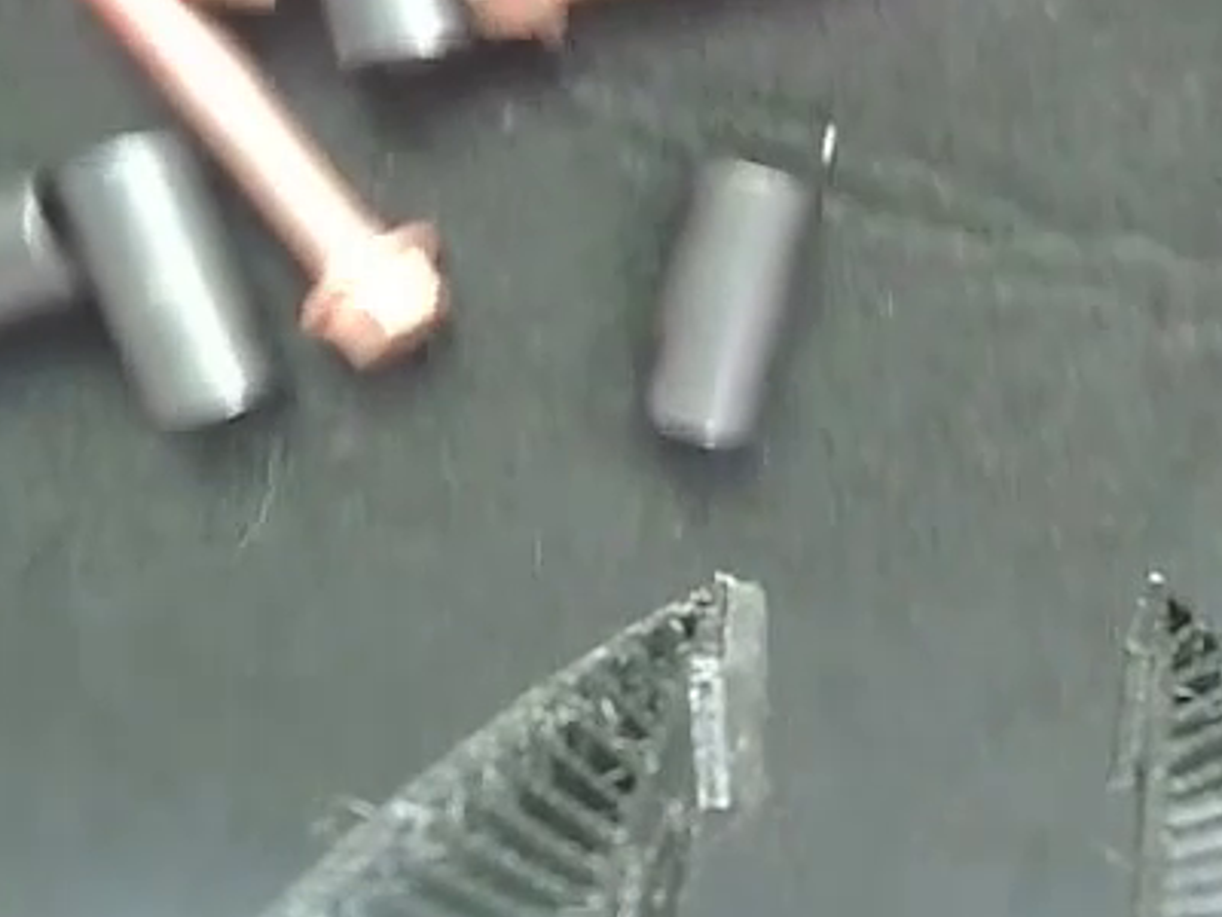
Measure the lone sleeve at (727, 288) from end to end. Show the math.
Actual span ≈ 4.1 cm
Opposite edges: (684, 441), (764, 162)
Apparent span = √((764 - 684)² + (441 - 162)²) = 290 px
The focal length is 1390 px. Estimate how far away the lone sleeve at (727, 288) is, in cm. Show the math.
Depth = focal length × actual span / apparent span = 1390 × 4.1 / 290 = 19.7 cm
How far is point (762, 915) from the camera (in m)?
0.217
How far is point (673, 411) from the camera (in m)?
0.196
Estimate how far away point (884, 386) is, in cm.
19.9
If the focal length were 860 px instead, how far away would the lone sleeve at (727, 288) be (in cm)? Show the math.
Depth = focal length × actual span / apparent span = 860 × 4.1 / 290 = 12.2 cm
